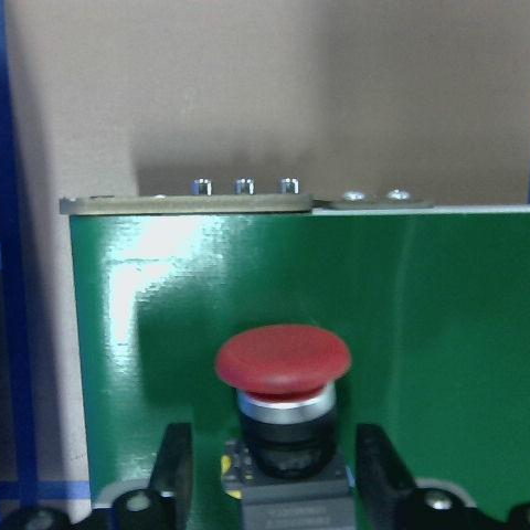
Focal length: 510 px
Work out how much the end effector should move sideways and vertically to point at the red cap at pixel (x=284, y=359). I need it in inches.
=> 0.0 inches right; 1.2 inches up
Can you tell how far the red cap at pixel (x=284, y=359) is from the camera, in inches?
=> 6.1 inches
